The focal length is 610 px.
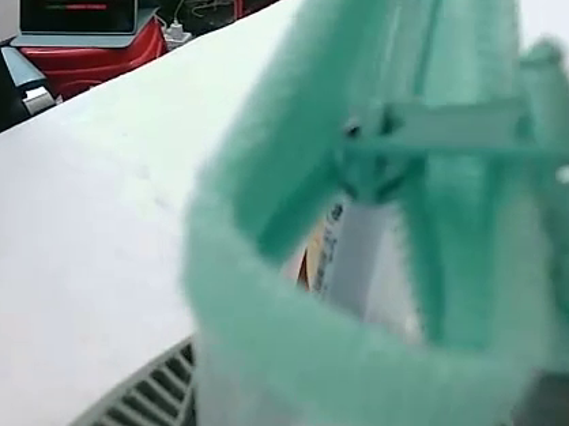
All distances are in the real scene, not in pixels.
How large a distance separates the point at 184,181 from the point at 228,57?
13.9 cm

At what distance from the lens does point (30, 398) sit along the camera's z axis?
261 millimetres

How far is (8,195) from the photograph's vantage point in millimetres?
362

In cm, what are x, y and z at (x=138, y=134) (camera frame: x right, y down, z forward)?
(-9.5, -5.1, 39.6)

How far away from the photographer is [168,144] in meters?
0.385

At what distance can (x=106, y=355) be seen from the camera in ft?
0.899

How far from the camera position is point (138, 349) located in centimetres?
27.5

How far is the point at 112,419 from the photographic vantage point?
0.128 m

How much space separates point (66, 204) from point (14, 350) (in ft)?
0.322

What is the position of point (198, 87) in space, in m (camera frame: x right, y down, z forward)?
(-0.060, -0.088, 0.429)

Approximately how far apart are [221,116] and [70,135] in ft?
0.327

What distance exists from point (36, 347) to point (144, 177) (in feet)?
0.397

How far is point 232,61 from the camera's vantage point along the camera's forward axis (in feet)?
1.479

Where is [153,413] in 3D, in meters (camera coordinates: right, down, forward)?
(-0.028, 0.043, 0.131)

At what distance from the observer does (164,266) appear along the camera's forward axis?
31.0 cm

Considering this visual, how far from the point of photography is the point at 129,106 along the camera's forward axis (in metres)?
0.419

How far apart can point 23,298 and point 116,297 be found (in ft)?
0.156

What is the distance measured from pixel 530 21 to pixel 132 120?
0.306 metres
